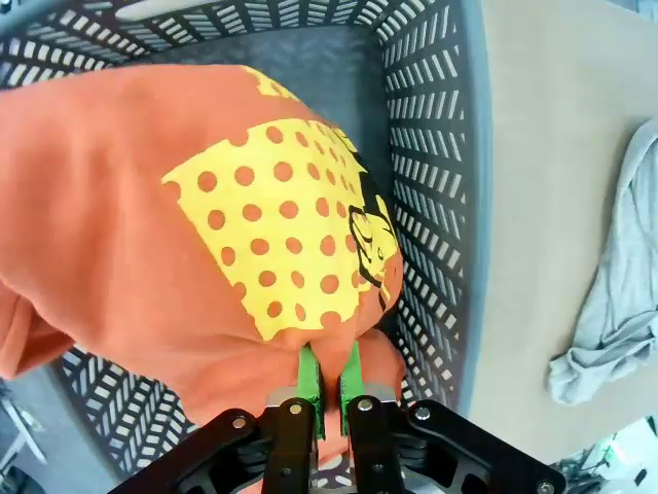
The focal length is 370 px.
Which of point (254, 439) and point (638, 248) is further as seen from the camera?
point (638, 248)

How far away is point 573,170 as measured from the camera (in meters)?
0.268

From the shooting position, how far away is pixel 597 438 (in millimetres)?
425

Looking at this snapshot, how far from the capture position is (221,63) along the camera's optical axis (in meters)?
0.218

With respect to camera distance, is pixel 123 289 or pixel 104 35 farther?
pixel 104 35

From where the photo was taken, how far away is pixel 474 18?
0.111m

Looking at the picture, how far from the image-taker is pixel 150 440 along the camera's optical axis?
0.780 feet

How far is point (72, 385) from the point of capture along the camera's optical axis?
0.542 ft

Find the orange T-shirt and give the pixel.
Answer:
[154,236]

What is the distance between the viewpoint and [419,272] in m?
0.216

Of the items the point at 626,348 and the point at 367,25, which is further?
the point at 626,348

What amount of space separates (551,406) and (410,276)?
312 millimetres

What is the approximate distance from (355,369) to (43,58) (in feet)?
0.707

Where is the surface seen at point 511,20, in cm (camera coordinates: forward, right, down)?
(22.3, 14.1, -17.5)

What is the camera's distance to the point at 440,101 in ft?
0.495

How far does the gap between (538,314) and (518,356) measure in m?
0.049

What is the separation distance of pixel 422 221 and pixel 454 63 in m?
0.094

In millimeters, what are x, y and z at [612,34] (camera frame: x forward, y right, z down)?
(226, 261, -197)
